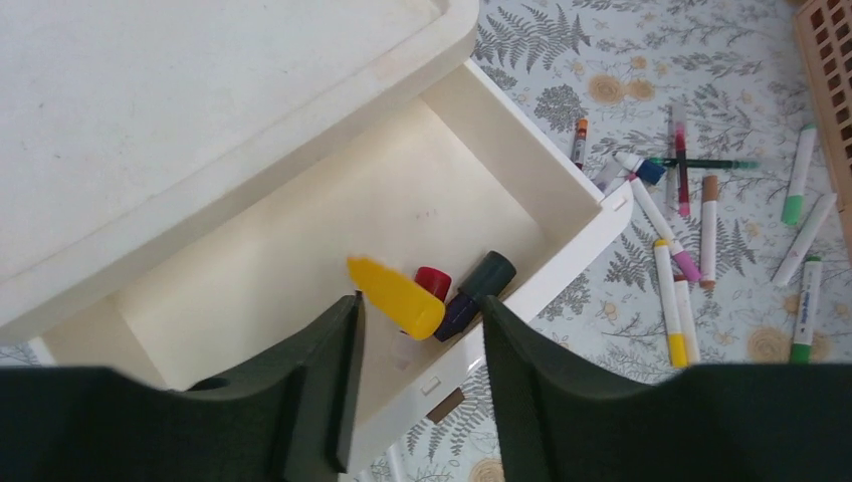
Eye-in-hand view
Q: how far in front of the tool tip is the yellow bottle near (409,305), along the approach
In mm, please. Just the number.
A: 34
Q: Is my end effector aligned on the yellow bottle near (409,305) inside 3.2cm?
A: No.
